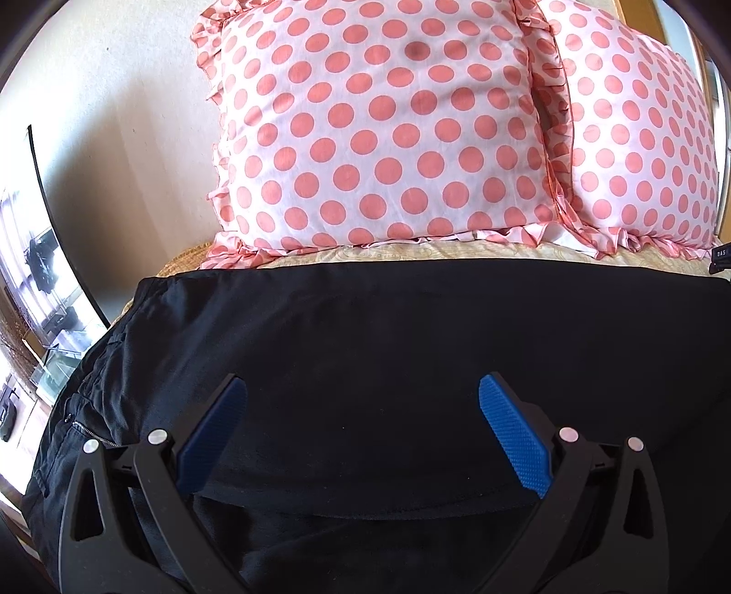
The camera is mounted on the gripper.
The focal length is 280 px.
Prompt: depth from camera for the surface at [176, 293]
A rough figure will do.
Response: around 11 in

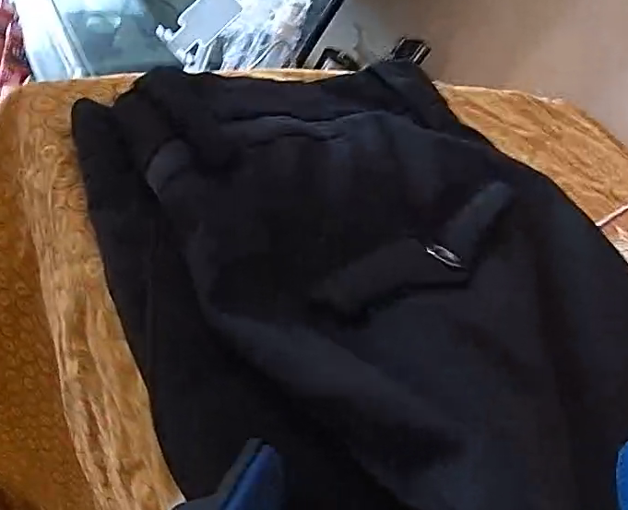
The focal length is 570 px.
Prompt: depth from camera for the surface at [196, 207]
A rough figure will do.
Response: around 6 in

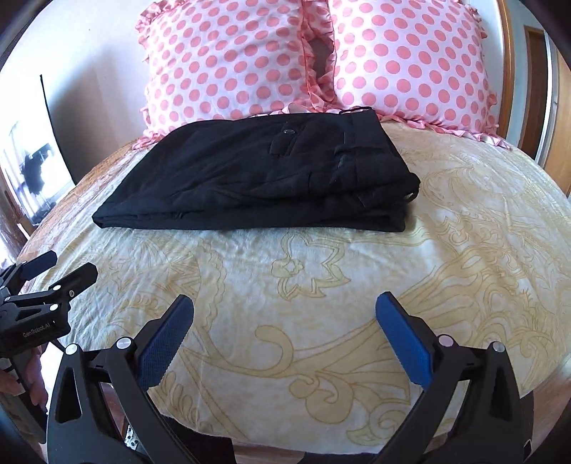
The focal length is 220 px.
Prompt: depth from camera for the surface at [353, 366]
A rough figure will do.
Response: around 3 in

